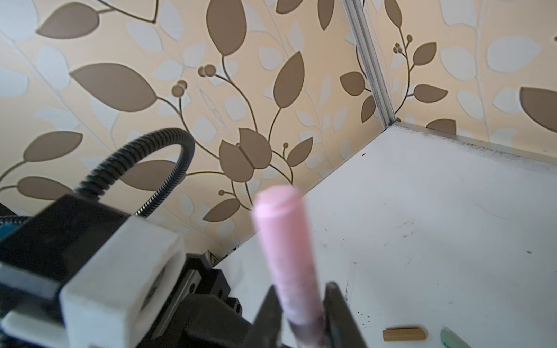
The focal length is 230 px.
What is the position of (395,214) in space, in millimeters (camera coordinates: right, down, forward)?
(254, 82, 481)

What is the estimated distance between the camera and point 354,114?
2.479 ft

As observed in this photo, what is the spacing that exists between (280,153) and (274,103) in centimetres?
14.6

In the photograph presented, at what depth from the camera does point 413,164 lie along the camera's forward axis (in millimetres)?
555

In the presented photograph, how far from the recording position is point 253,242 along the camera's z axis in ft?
2.238

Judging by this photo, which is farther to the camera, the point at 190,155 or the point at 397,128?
the point at 397,128

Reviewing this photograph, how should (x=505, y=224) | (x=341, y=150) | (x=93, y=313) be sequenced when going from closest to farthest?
1. (x=93, y=313)
2. (x=505, y=224)
3. (x=341, y=150)

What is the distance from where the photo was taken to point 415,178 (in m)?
0.521

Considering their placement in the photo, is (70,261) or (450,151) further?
(450,151)

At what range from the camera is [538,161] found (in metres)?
0.385

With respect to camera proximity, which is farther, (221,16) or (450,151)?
(221,16)

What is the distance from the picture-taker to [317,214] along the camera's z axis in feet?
2.032

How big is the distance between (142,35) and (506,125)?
81.2 cm

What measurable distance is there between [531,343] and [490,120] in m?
0.406

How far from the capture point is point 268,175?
0.739m

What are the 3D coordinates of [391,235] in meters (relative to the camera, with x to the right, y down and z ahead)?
(0.229, 0.117, 0.452)

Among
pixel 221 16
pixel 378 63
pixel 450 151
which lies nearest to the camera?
pixel 450 151

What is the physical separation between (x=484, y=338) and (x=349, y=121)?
1.981 feet

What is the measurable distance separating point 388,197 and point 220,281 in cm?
45.6

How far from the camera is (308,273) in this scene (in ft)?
0.234

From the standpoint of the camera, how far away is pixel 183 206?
2.291ft

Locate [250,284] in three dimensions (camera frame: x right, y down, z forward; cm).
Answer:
(-6.2, 24.5, 57.3)

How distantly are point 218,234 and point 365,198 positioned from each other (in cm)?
46.2
